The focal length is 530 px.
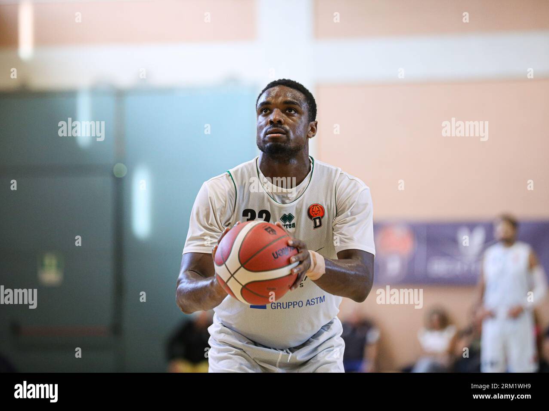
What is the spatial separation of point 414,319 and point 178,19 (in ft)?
11.7

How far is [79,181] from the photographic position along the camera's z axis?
5.11 metres

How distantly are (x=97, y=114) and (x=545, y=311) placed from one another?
14.8 feet

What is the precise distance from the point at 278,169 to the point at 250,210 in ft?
0.76

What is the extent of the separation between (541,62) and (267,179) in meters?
3.64

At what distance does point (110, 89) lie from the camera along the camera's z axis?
511 centimetres

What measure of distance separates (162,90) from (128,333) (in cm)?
230

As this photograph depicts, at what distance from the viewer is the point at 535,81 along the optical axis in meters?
4.88

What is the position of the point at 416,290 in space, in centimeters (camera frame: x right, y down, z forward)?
(130, 78, 481)

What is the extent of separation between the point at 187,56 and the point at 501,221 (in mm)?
3315

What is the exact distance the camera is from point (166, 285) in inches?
191

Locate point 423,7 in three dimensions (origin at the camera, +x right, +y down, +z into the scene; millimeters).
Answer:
(1360, -1816, 4833)

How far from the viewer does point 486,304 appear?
4604 mm

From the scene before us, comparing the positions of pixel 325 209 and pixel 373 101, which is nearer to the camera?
pixel 325 209

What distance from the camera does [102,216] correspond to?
506 centimetres

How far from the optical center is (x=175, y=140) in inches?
198

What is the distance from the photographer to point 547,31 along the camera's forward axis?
4.81m

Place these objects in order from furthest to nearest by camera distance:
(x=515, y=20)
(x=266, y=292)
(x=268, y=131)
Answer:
1. (x=515, y=20)
2. (x=268, y=131)
3. (x=266, y=292)

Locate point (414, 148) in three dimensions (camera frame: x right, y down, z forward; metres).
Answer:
(1.32, -0.54, 5.00)

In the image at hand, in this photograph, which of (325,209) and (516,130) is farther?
(516,130)

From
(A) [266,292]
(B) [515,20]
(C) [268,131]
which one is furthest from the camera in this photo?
(B) [515,20]

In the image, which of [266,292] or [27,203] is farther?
[27,203]

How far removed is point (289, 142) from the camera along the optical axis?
2.41m
